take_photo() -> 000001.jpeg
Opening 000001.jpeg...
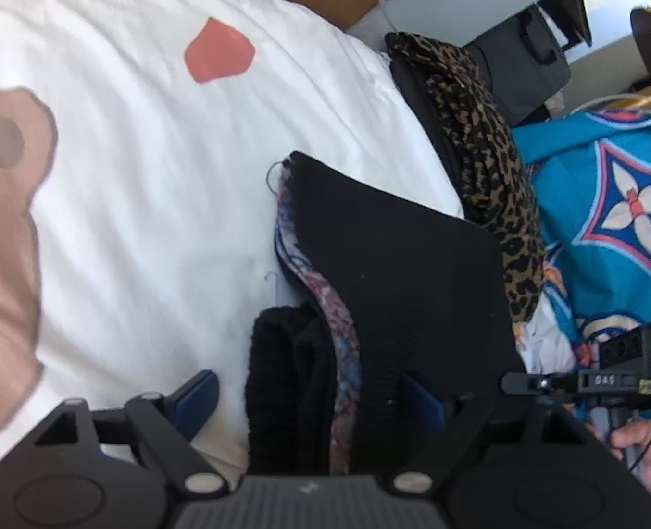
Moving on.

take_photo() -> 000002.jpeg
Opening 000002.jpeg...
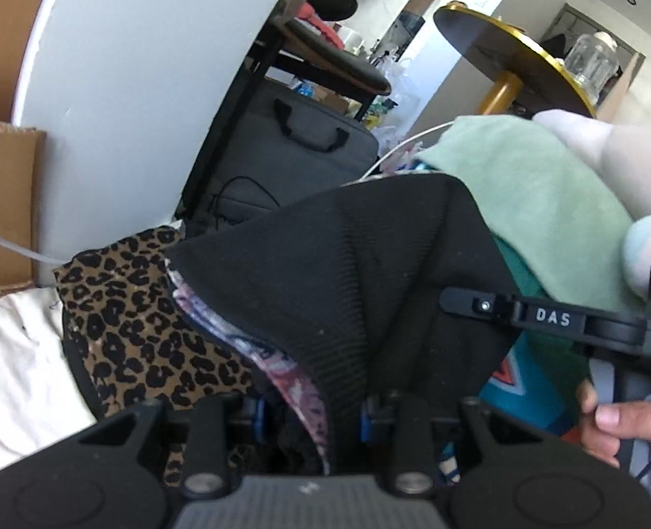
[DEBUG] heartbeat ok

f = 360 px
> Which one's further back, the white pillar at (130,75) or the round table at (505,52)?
The round table.
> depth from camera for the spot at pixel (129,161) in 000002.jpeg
Around 0.344m.
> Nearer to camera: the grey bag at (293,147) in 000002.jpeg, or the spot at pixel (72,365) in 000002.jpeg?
The spot at pixel (72,365) in 000002.jpeg.
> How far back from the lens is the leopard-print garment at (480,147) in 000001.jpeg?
Around 0.327m.
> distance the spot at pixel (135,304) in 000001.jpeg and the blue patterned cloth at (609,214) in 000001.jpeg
Around 0.564m.
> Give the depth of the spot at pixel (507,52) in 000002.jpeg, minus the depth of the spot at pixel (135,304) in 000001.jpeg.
0.541m.
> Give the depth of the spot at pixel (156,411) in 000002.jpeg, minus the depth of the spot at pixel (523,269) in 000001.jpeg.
-0.263m.
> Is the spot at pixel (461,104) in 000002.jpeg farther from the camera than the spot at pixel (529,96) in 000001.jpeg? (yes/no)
Yes.
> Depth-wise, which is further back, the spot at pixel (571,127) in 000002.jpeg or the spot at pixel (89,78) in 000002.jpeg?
The spot at pixel (571,127) in 000002.jpeg.
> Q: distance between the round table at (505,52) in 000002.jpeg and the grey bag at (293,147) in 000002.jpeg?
Around 0.584m.
